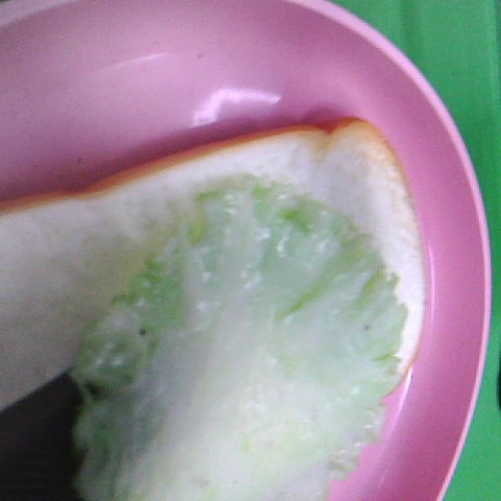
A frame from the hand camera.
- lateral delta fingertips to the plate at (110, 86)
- Left: 5 centimetres.
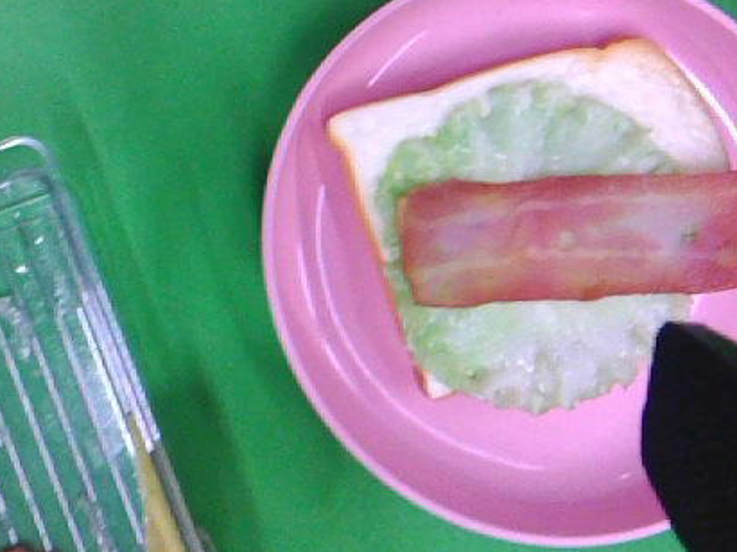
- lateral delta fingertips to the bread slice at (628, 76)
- Right: 13 centimetres.
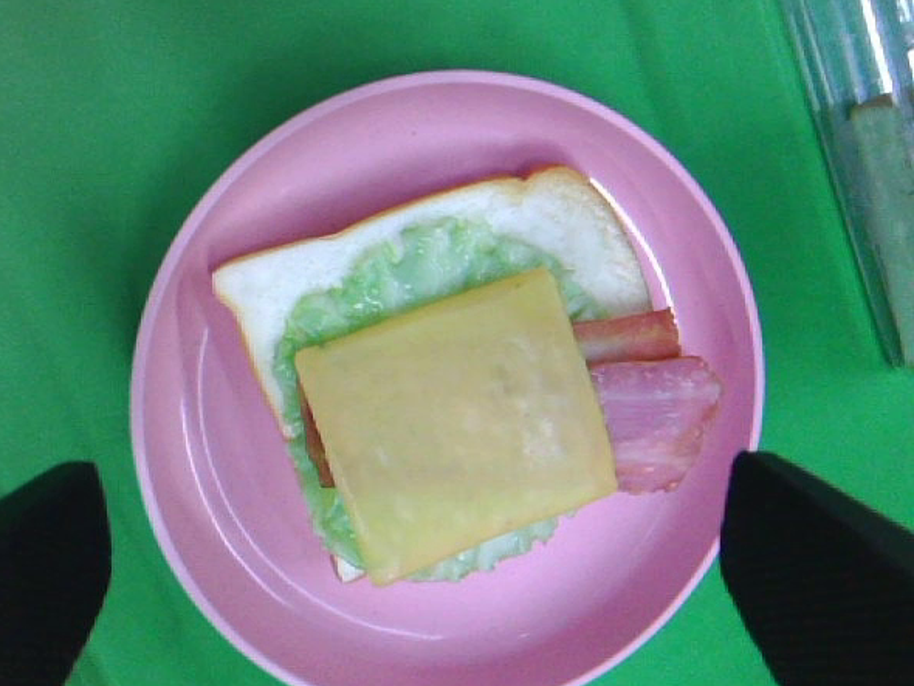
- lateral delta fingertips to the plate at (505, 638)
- Right: 3 centimetres.
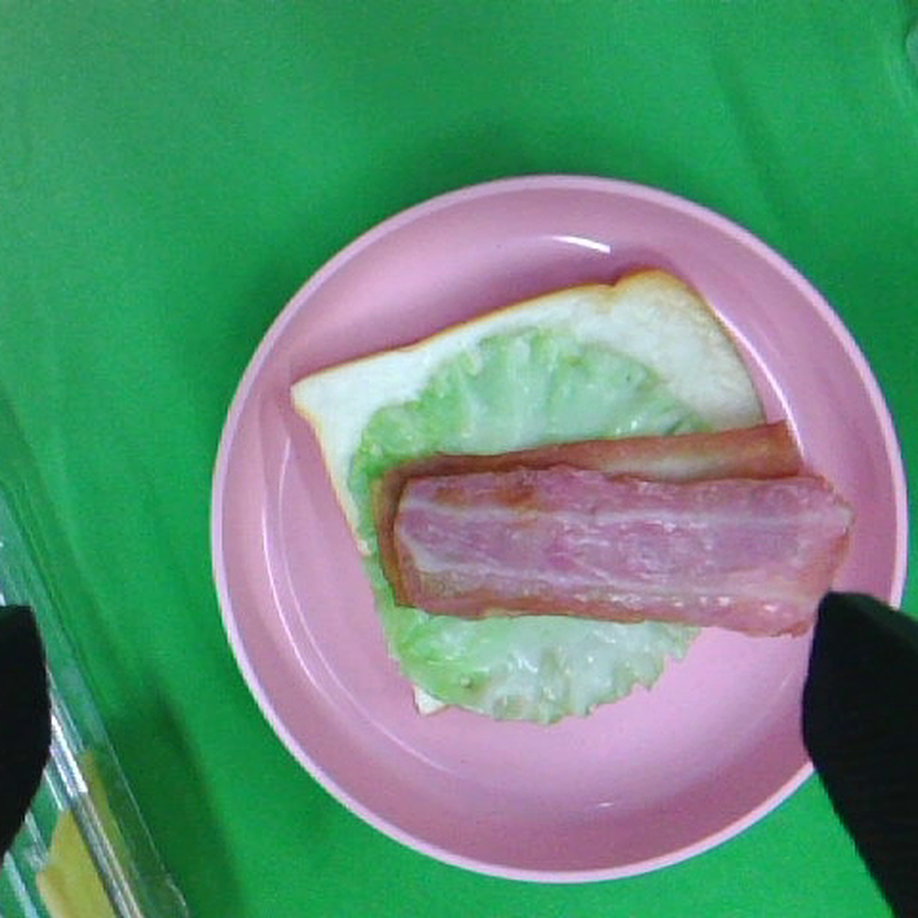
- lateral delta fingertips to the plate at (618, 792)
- Right: 6 centimetres.
